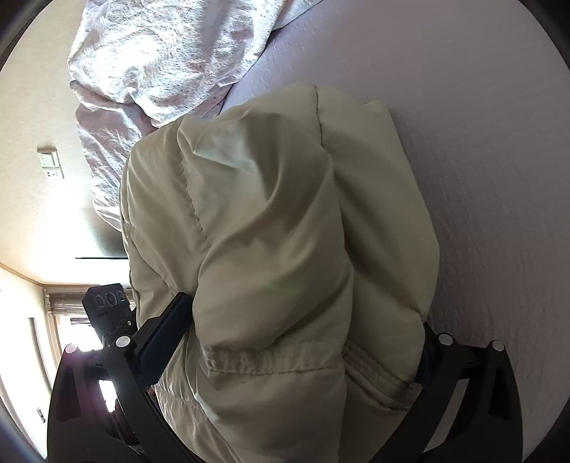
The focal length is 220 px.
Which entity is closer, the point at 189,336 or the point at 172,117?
the point at 189,336

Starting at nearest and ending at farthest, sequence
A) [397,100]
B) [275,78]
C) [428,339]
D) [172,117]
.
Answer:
1. [428,339]
2. [397,100]
3. [275,78]
4. [172,117]

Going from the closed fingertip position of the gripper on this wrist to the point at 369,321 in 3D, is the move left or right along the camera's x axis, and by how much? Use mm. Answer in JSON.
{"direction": "right", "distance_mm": 30}

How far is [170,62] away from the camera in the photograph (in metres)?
0.184

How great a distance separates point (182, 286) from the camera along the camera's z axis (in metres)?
0.096

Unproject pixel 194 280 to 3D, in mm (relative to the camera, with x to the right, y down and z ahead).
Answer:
(-42, 22, 95)

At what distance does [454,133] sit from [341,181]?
0.208ft

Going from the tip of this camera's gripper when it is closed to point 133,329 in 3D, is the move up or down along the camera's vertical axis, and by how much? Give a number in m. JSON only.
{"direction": "down", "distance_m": 0.065}

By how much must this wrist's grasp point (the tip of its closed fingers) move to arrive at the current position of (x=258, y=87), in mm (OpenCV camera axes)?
(-30, -198, 75)

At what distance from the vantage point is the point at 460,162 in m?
0.071

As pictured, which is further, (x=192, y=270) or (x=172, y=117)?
(x=172, y=117)

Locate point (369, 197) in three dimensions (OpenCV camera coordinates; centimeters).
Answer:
(3.1, -1.3, 7.7)

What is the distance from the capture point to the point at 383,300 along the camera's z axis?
72mm

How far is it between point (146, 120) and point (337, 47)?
33.9 centimetres

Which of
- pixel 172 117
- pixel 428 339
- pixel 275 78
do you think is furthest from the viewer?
pixel 172 117

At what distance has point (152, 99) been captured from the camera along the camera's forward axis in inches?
9.33

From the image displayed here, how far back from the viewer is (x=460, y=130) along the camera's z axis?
6.8 centimetres

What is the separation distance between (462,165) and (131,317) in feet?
0.944

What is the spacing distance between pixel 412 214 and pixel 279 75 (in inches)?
7.38

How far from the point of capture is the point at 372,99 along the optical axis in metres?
0.105

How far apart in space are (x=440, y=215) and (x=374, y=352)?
0.212 feet

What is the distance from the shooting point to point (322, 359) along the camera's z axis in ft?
0.208

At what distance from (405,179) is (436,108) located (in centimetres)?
4.8

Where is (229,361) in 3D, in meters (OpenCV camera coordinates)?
(-0.020, 0.046, 0.067)

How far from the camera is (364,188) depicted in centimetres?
7.7

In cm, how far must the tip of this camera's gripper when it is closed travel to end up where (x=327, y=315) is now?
6.3
